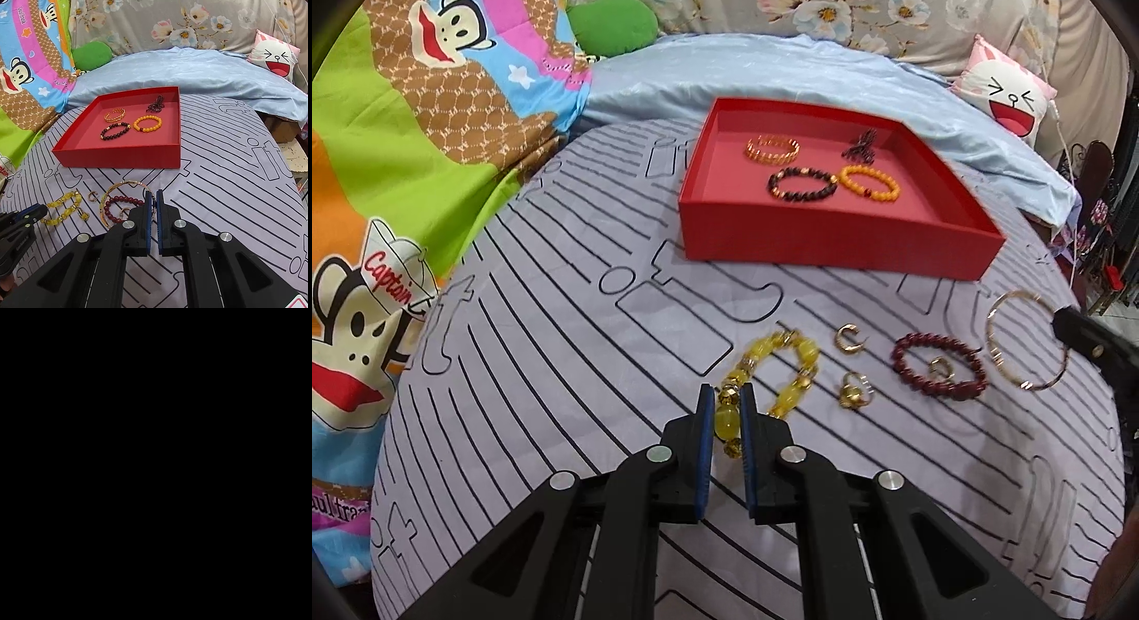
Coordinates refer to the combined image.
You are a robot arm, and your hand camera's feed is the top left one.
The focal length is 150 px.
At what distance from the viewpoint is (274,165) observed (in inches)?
7.77

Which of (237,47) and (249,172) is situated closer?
(249,172)

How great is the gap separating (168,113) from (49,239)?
14.45 inches

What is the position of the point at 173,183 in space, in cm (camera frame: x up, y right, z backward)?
(-4.4, 2.9, -21.3)

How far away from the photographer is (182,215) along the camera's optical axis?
0.576ft

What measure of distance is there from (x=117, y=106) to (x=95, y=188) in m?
0.280

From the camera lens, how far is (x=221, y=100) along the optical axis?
38.3 centimetres

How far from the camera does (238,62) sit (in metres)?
0.708

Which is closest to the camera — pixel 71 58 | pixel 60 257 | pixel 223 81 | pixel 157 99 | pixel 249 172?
pixel 60 257

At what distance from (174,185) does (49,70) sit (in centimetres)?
83.8

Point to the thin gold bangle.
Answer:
[118, 187]

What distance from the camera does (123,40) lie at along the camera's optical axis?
0.943m

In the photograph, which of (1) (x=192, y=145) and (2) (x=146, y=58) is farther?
(2) (x=146, y=58)

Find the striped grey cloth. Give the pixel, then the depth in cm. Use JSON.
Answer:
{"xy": [224, 178], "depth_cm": 20.2}

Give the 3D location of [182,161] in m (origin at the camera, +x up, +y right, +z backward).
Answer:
(-0.013, 0.047, -0.240)

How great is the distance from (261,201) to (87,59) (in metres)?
1.266

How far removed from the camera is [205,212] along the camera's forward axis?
0.173 m

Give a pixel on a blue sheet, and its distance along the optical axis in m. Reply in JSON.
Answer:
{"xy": [189, 71], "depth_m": 0.526}

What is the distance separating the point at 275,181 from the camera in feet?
0.577

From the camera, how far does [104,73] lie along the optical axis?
696 millimetres

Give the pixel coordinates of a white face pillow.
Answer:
(274, 57)
